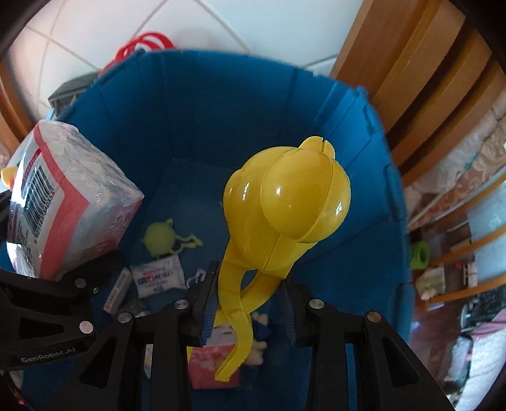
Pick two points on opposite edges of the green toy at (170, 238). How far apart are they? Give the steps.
Actual span ≈ 6.9 cm
Edges: (165, 220), (175, 254)
Span in pixels = sqrt((175 - 165)^2 + (254 - 220)^2) = 35 px
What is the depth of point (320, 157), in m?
0.071
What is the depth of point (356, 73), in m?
0.319
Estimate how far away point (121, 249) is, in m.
0.315
